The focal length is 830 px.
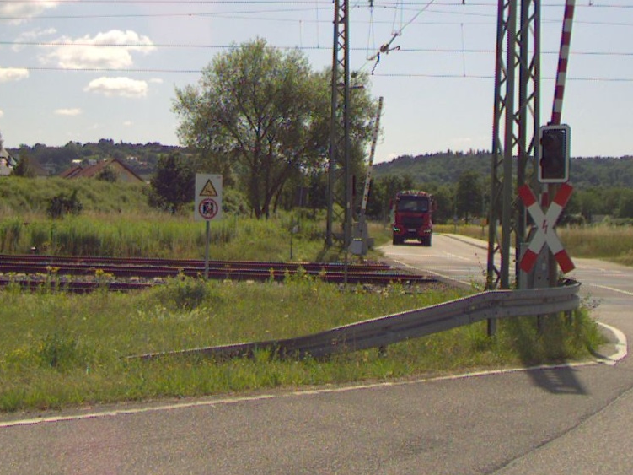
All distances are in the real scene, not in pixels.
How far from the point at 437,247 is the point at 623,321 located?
2255 centimetres

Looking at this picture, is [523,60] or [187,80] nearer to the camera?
[523,60]

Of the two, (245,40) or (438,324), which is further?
(245,40)

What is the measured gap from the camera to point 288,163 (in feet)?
175

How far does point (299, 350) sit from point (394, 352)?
1.00m

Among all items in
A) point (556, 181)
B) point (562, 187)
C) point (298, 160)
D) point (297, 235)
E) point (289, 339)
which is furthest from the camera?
point (298, 160)

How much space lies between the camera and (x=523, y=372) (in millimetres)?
8551

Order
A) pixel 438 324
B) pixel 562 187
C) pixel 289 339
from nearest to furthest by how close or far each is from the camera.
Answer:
1. pixel 289 339
2. pixel 438 324
3. pixel 562 187

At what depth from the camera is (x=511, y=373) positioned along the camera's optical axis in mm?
8507

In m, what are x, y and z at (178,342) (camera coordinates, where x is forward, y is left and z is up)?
(8.29, 1.40, -1.03)

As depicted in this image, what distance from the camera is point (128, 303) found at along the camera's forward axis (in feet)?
42.5

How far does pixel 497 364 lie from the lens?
892 centimetres

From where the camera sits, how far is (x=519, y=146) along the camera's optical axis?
14.4 m

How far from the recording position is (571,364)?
921 centimetres

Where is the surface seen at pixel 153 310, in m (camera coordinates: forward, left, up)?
(12.01, 2.40, -1.04)

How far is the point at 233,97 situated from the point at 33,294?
39.8 m

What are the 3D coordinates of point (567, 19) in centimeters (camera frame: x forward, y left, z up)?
(1360, -379, 324)

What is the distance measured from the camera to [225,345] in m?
8.37

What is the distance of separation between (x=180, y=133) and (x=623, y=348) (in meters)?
48.2

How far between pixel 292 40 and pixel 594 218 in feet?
72.9

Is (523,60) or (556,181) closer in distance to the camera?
(556,181)

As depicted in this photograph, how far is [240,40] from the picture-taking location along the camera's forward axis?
2122 inches

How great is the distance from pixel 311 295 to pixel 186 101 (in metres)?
42.2
